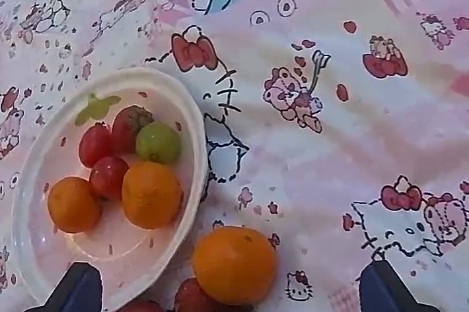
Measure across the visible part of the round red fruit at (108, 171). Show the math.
Physical span ≈ 3.1 cm
Opposite edges: (102, 196), (112, 156)
Span in pixels = √((112 - 102)² + (196 - 156)²) = 41 px
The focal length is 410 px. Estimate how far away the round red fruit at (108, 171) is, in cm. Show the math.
Distance = focal length × physical span / span in pixels = 410 × 3.1 / 41 = 31.0 cm
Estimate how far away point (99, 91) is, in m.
0.338
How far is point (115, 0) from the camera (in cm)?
40.4
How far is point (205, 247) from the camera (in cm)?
21.0
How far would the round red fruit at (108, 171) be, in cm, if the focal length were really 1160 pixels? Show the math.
Distance = focal length × physical span / span in pixels = 1160 × 3.1 / 41 = 87.7 cm
